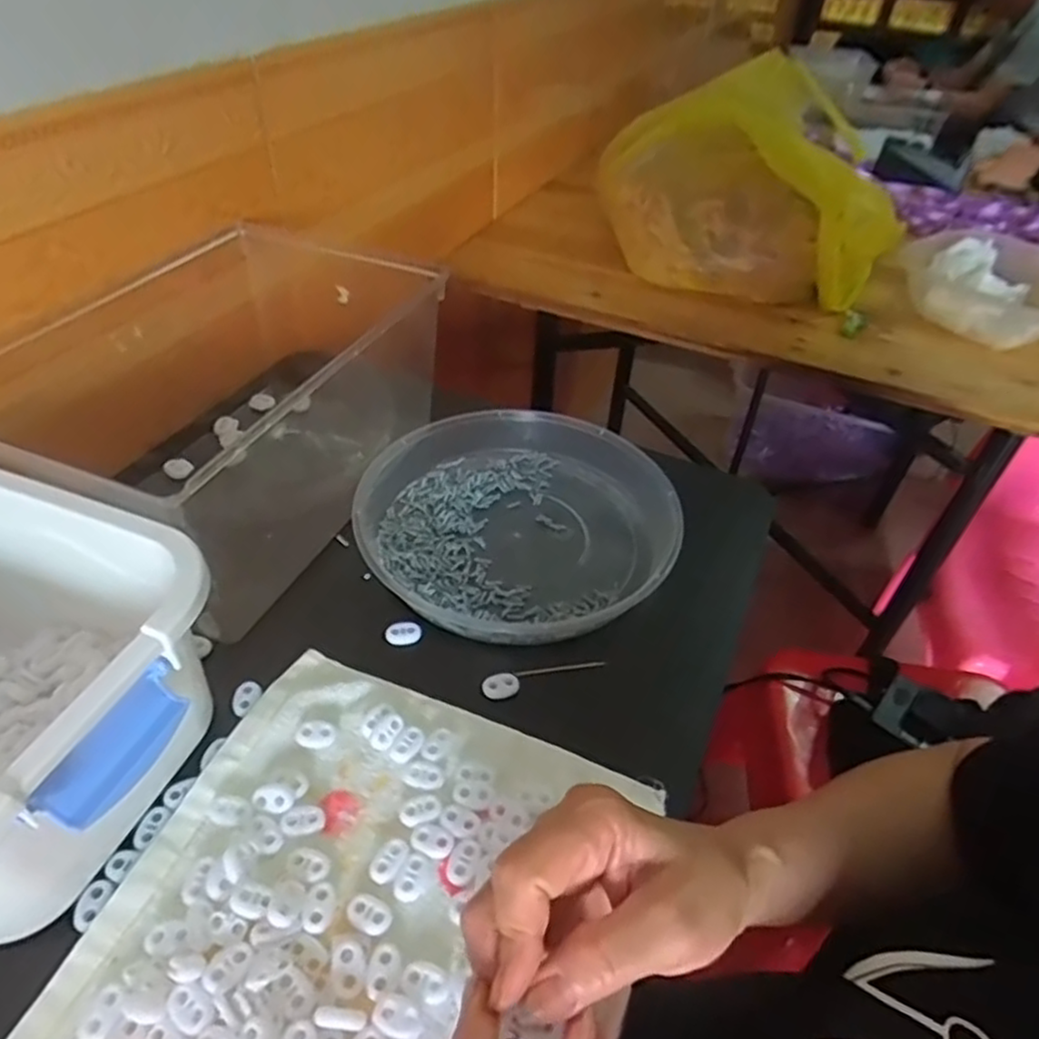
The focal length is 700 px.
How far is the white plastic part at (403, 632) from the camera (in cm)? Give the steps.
Endpoints: (383, 636), (422, 632)
Real size: about 2.6 cm
Size in the image = sqrt((422 - 383)^2 + (636 - 632)^2) = 39 px
Depth = focal length * real size / size in the image = 700 * 2.6 / 39 = 46.7 cm
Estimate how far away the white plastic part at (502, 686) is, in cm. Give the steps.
Endpoints: (481, 686), (520, 686)
Real size: about 2.4 cm
Size in the image = 520 - 481 = 39 px
Depth = focal length * real size / size in the image = 700 * 2.4 / 39 = 43.1 cm
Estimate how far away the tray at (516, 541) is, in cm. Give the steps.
Endpoints: (353, 526), (683, 526)
Real size: about 24.9 cm
Size in the image = 683 - 353 = 330 px
Depth = focal length * real size / size in the image = 700 * 24.9 / 330 = 52.8 cm
